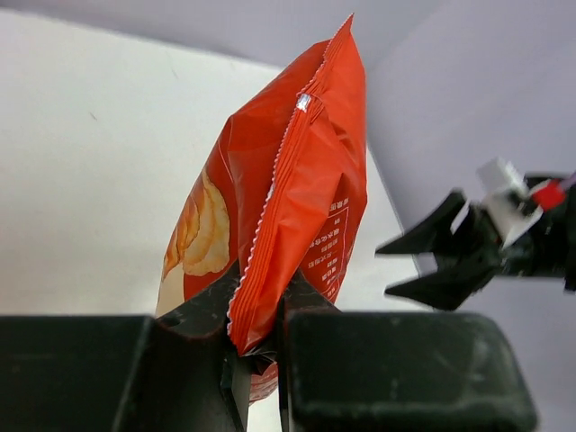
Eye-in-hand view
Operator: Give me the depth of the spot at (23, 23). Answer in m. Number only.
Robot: 0.51
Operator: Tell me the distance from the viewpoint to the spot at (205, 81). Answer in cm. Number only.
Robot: 65
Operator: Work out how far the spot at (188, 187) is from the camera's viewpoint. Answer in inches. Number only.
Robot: 22
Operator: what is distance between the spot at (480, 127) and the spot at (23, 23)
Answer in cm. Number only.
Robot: 79
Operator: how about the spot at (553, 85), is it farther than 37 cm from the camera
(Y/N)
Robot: Y.
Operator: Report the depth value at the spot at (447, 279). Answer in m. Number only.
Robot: 0.37
